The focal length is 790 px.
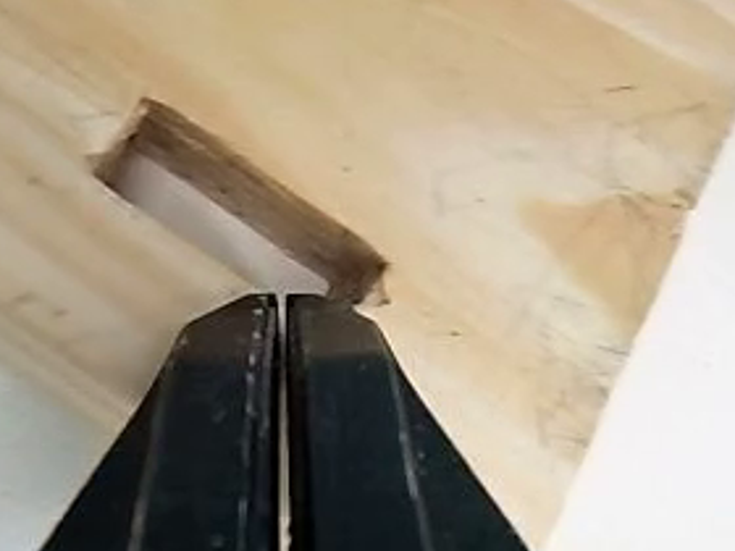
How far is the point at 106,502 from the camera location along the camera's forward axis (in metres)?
0.063

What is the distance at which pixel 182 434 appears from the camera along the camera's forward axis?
67 mm

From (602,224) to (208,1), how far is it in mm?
69

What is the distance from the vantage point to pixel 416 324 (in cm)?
11.2

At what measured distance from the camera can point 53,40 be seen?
0.112 m

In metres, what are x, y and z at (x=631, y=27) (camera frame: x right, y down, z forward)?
(0.044, -0.042, 0.142)

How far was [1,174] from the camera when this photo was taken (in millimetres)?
103

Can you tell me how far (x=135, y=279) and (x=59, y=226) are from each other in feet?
0.041

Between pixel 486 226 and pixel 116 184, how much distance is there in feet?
0.179

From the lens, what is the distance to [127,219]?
0.348ft

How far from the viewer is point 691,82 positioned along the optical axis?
0.462 feet

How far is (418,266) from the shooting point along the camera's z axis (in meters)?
0.115

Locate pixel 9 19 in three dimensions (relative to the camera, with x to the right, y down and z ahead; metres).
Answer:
(-0.052, -0.037, 0.111)

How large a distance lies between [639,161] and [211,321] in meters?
0.077

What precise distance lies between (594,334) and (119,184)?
0.237 feet

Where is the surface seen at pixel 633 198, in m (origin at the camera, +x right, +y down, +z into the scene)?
(0.040, -0.012, 0.129)

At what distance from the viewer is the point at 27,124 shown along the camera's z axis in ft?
0.350

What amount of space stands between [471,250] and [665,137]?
40mm
